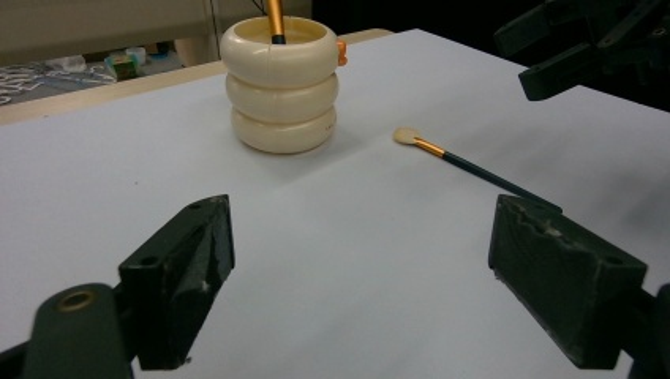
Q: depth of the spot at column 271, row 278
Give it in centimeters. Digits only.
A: 22.0
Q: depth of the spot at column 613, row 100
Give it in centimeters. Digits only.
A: 45.2
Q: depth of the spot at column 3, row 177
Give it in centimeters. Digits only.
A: 27.6
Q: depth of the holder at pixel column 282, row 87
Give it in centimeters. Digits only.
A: 27.4
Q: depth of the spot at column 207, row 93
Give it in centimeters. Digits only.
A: 41.0
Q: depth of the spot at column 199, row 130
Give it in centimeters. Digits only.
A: 34.8
